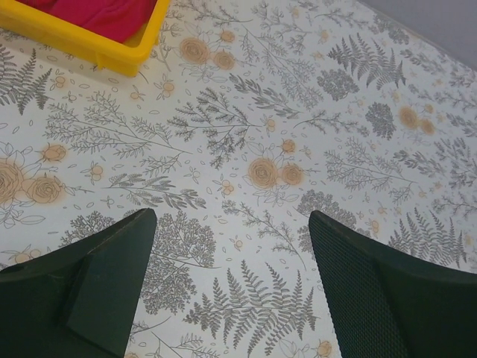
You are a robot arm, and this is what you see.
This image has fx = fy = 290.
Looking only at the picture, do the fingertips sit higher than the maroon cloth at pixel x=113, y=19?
Nope

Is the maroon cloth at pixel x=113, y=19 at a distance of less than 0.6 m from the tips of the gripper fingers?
Yep

